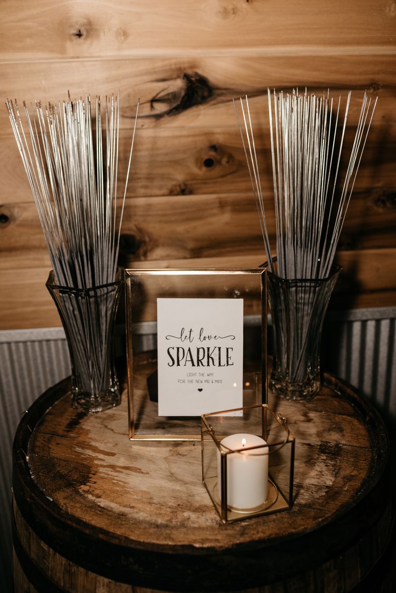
- Between the glass vase seen at (90, 341) and the white pillar candle seen at (245, 471), what's closest to the camera?
= white pillar candle
- Which sits in front relative to the camera, the spot at (203, 165) or the tall glass vase with sparklers seen at (80, 228)?
= tall glass vase with sparklers seen at (80, 228)
- How far away from the viewer does the white sign card seen at (199, 355) sit, in millimeters? Just the number.
= 1093
- How far is the spot at (93, 462) from me, looking through this camera, in millimeters? Just the number.
= 1059
